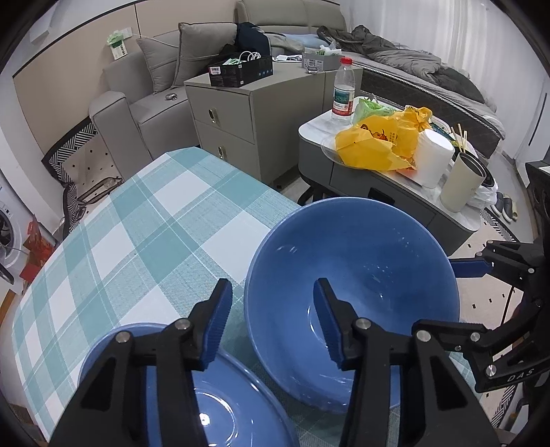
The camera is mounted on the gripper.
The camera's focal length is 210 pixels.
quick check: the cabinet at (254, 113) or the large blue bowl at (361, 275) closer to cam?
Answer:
The large blue bowl
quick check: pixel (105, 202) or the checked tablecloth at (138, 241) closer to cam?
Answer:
The checked tablecloth at (138, 241)
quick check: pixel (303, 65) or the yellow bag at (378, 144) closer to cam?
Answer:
The yellow bag at (378, 144)
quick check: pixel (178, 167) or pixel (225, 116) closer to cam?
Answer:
Pixel (178, 167)
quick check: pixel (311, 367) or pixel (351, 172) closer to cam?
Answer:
Pixel (311, 367)
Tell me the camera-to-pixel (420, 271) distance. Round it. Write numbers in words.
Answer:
Sixteen centimetres
